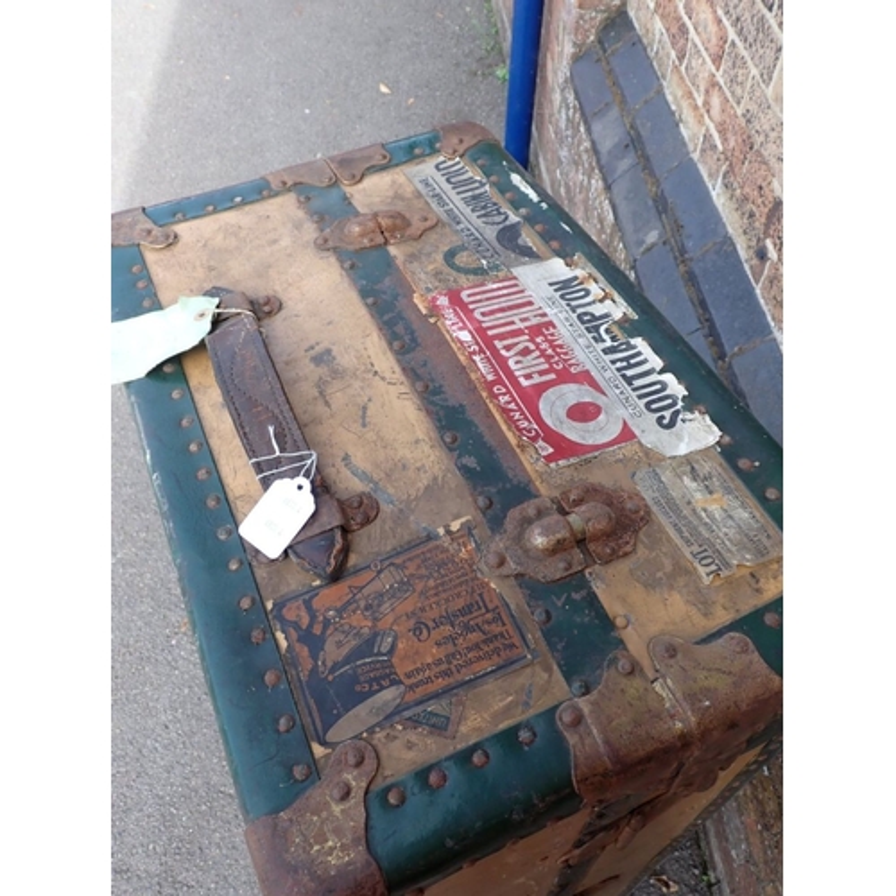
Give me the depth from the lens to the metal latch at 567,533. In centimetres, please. Somewhere near 77.4 centimetres.
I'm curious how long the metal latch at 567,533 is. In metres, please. It comes to about 0.110 metres.
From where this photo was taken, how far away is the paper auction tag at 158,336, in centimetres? Close to 91.0 centimetres.
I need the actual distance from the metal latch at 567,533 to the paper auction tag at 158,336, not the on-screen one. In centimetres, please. Around 35.4 centimetres.
